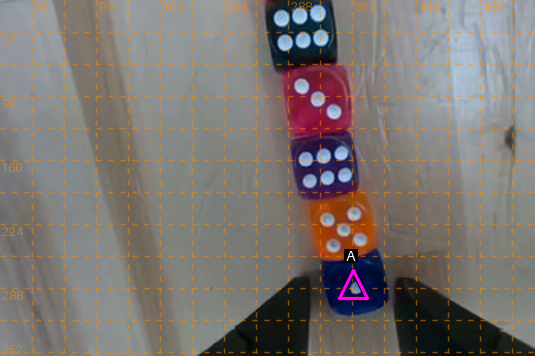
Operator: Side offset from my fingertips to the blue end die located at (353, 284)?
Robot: 0.2 cm to the left
